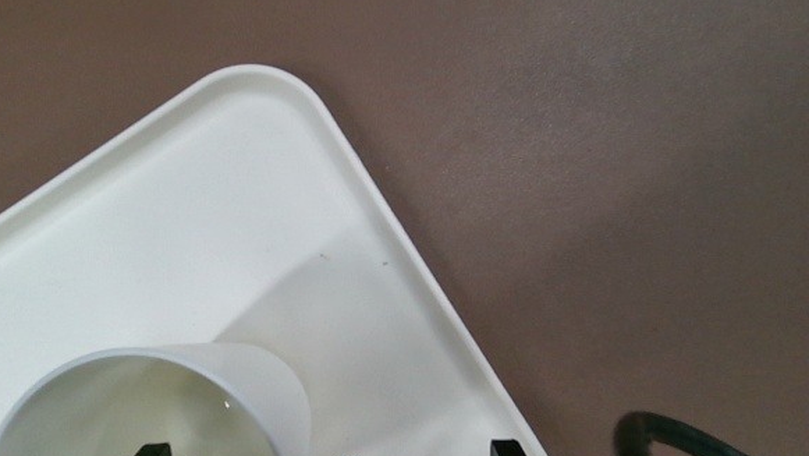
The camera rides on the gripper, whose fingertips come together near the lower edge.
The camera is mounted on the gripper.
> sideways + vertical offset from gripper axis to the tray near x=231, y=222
left 0.041 metres, up 0.066 metres
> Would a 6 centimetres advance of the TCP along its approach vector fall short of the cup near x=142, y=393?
no
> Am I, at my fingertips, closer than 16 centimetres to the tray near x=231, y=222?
yes
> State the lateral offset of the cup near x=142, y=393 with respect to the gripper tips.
left 0.066 metres
